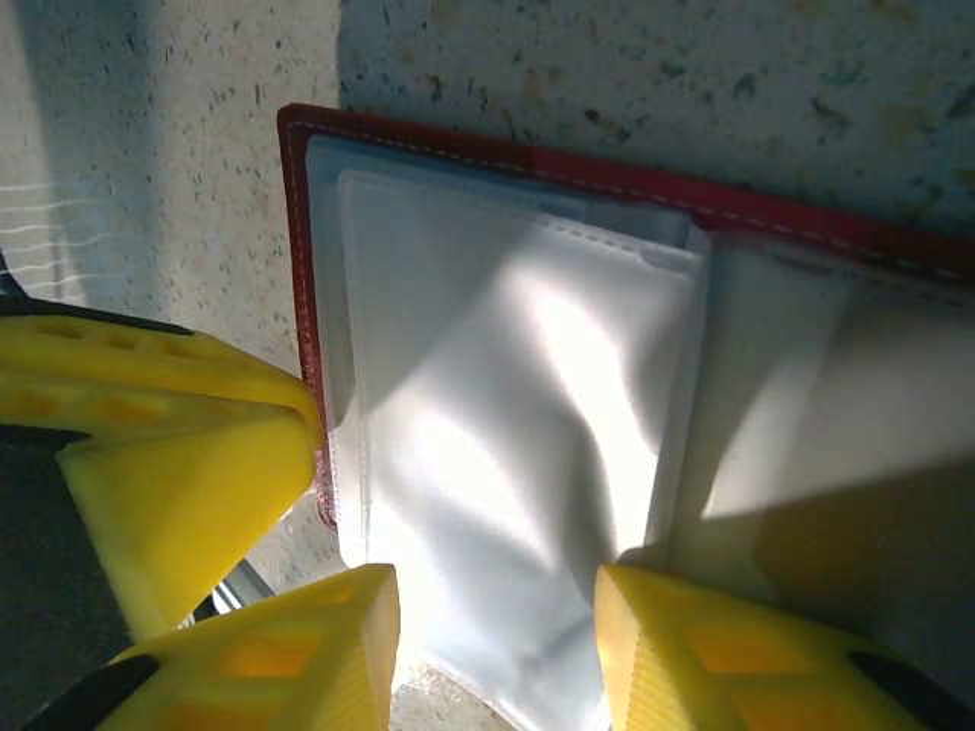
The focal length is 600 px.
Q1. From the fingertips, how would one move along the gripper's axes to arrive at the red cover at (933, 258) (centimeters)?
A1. Right by 3.9 centimeters, then up by 5.8 centimeters, then back by 1.5 centimeters

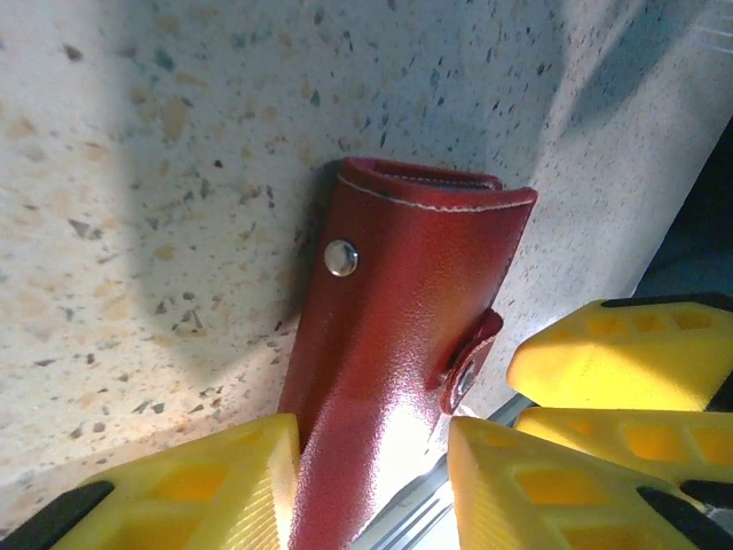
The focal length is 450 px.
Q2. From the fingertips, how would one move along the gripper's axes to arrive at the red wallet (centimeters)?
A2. Right by 0.5 centimeters, then up by 2.4 centimeters, then forward by 0.5 centimeters

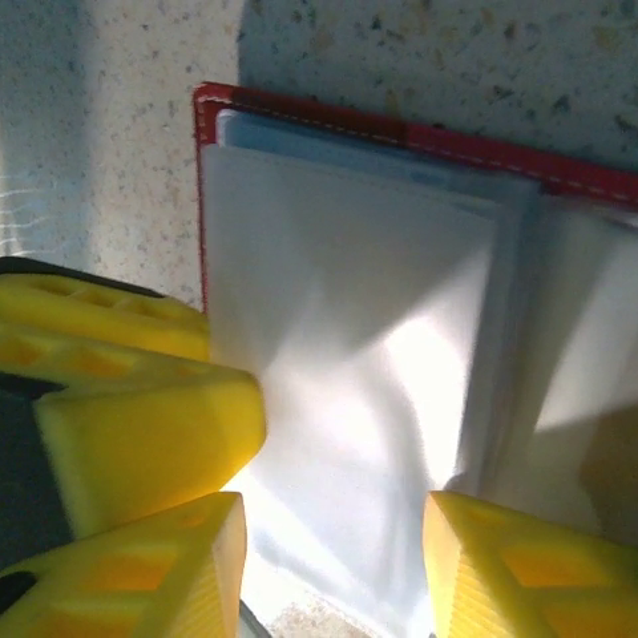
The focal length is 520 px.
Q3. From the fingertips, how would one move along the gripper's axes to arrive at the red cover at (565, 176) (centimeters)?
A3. Right by 3.0 centimeters, then up by 6.0 centimeters, then forward by 0.1 centimeters

